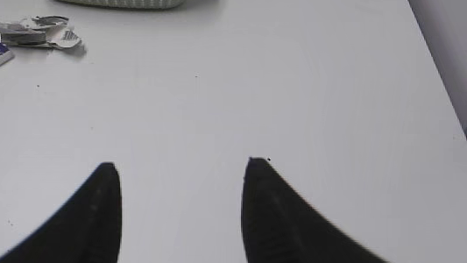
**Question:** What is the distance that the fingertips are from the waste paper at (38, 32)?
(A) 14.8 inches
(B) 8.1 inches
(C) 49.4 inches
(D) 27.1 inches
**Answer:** A

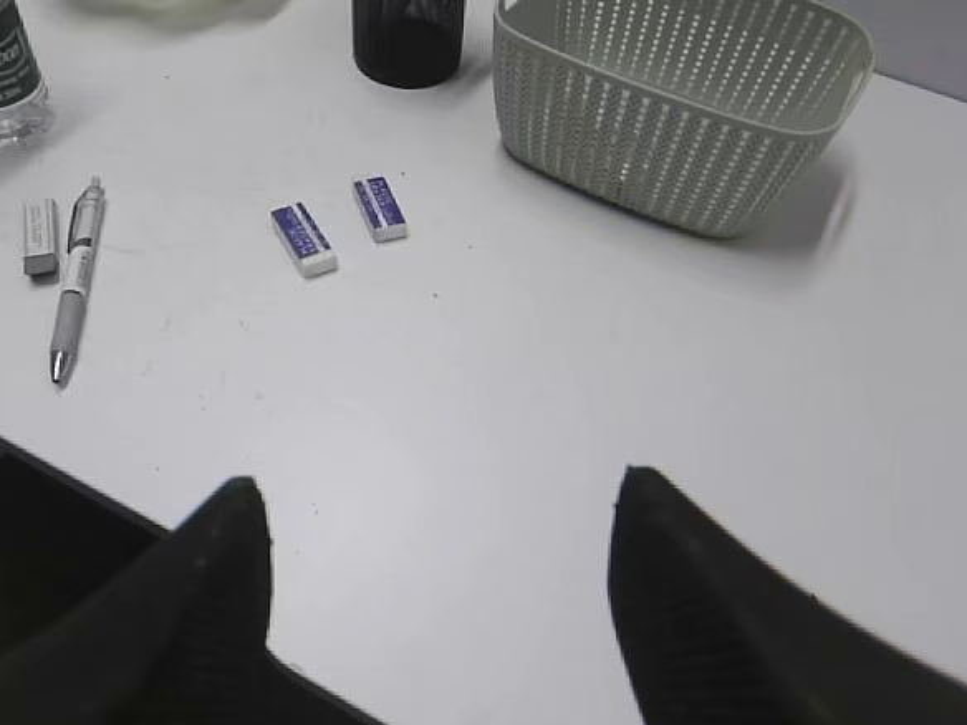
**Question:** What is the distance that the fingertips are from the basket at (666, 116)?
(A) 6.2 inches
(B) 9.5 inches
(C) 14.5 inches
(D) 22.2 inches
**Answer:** C

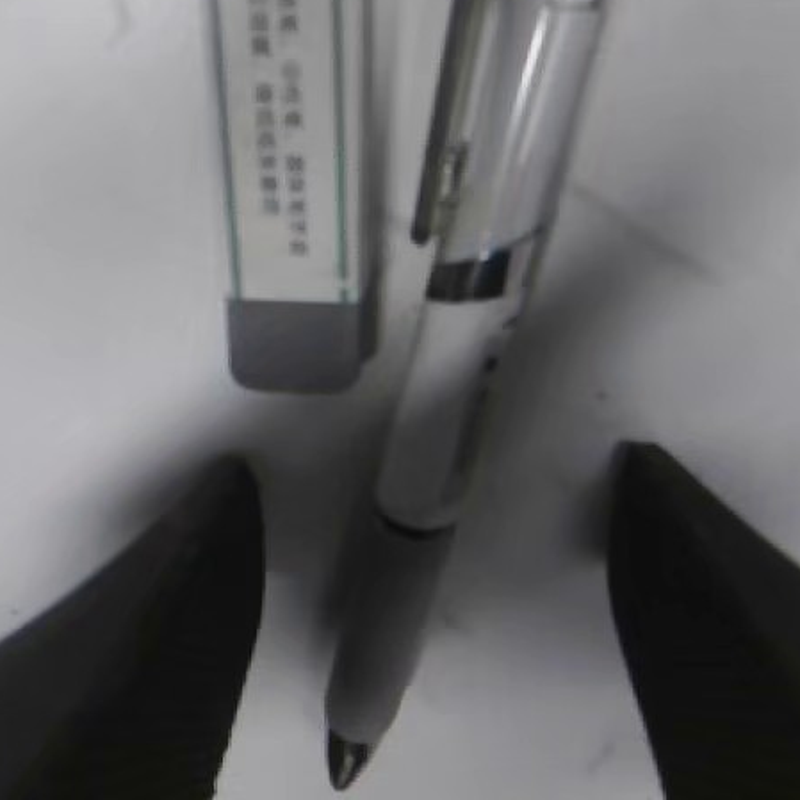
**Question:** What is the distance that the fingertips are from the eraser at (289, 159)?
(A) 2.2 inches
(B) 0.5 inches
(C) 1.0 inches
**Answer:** A

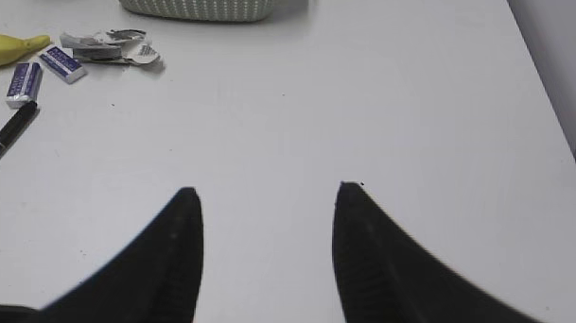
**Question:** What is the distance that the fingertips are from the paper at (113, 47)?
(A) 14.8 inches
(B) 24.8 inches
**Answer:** A

